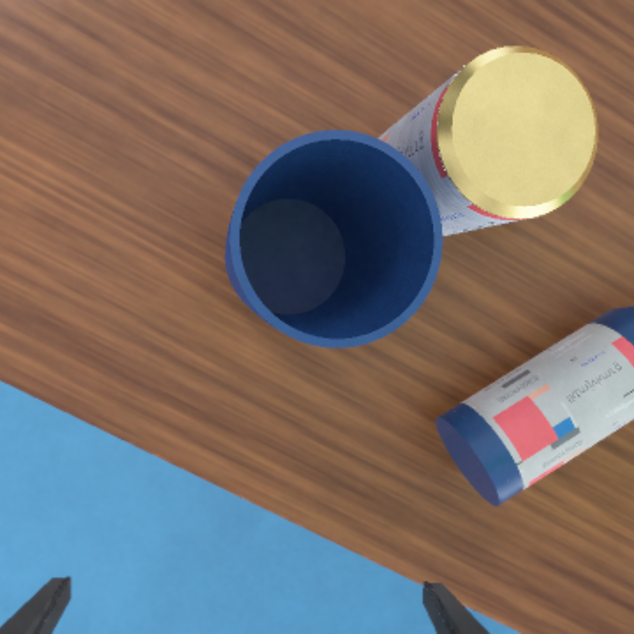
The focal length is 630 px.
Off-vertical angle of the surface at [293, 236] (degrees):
90
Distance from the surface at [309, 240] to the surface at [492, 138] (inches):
5
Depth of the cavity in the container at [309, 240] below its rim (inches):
5
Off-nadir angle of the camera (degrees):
11
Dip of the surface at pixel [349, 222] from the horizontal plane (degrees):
88
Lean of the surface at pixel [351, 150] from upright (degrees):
1
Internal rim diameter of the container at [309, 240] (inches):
3
